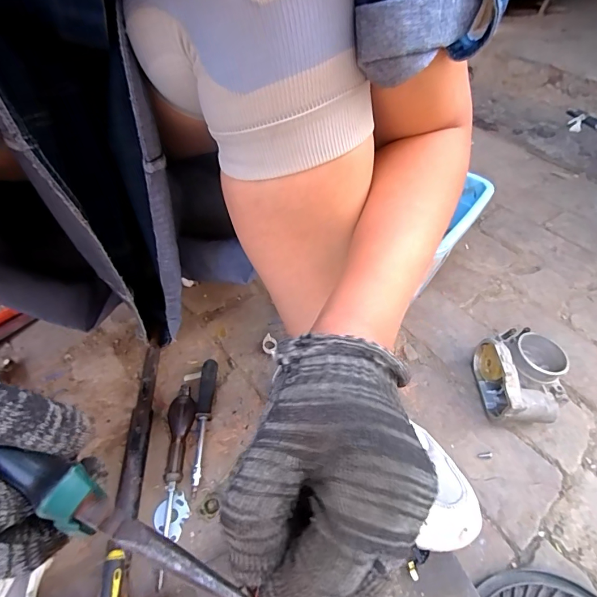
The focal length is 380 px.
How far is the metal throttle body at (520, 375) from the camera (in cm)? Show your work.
Edges: (472, 370), (569, 370)
Physical size across the line of sight ≈ 13.2 cm
Apparent size = 569 − 472 = 97 px
Depth = focal length × physical size / apparent size = 380 × 13.2 / 97 = 51.7 cm
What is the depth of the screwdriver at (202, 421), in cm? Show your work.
Edges: (211, 359), (192, 500)
Physical size across the line of sight ≈ 18.0 cm
Apparent size = √((211 − 192)² + (500 − 359)²) = 142 px
Depth = focal length × physical size / apparent size = 380 × 18.0 / 142 = 48.2 cm
